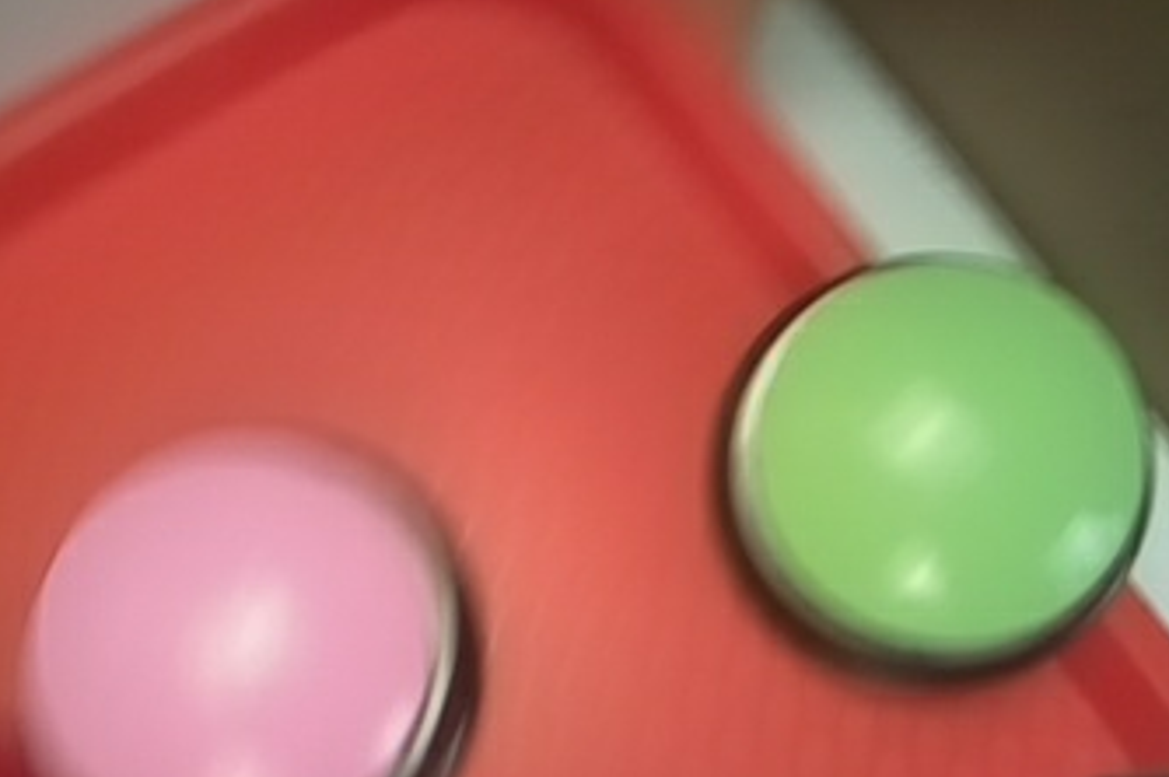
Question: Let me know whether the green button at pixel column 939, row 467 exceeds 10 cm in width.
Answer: No.

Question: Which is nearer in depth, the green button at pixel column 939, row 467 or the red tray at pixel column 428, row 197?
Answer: green button

